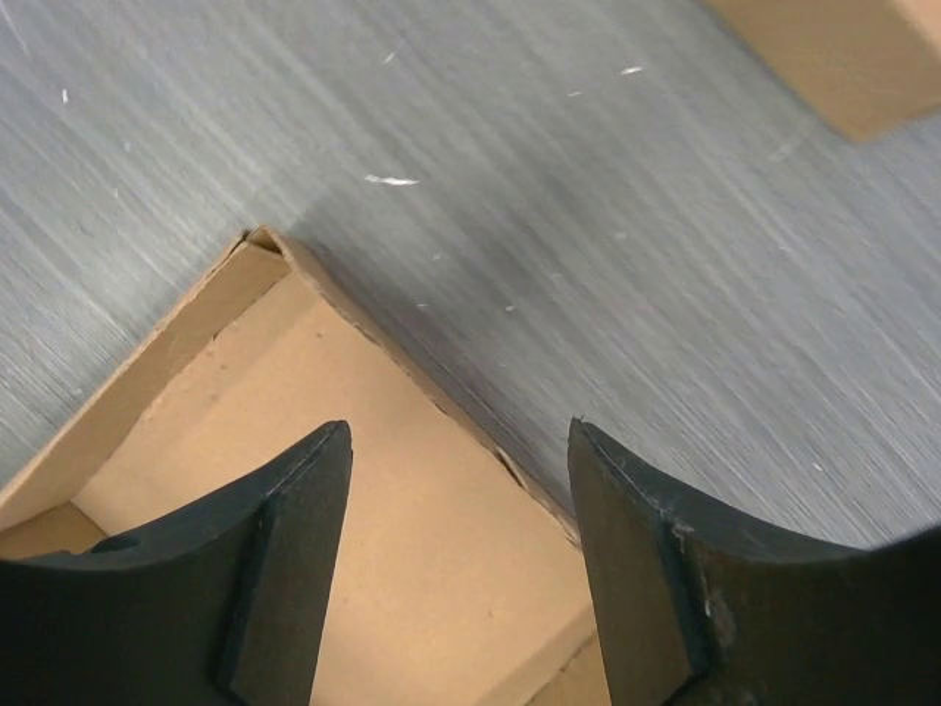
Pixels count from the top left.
whats the distance gripper tips -> the cardboard at <462, 602> Answer: 7.4 inches.
